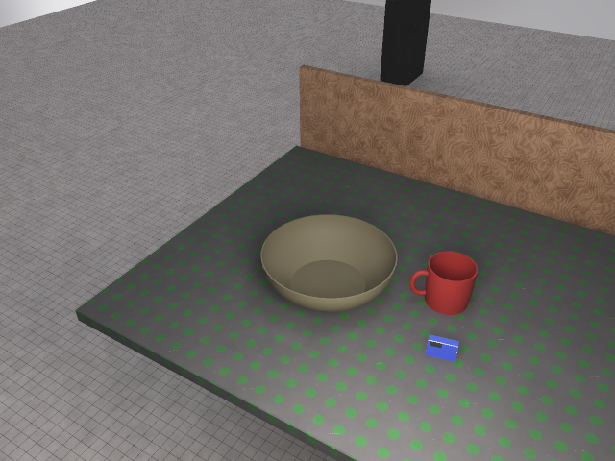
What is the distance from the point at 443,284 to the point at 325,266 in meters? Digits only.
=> 0.255
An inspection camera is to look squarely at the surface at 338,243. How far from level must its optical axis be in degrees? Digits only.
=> 44
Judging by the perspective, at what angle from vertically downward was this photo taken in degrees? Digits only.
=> 54
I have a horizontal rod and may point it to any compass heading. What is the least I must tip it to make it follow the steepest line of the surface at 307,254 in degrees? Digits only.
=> 39
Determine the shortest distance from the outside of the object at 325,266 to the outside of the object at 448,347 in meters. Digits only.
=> 0.113
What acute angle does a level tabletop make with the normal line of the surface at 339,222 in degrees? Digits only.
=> 12
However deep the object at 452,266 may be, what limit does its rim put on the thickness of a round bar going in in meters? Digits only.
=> 0.083
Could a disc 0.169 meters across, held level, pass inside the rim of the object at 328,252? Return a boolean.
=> true
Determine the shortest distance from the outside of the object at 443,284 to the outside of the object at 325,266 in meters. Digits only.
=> 0.032
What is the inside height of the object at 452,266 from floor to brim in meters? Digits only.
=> 0.080
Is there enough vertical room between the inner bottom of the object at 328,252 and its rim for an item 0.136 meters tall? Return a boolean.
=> false
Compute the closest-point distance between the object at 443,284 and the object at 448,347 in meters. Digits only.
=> 0.093
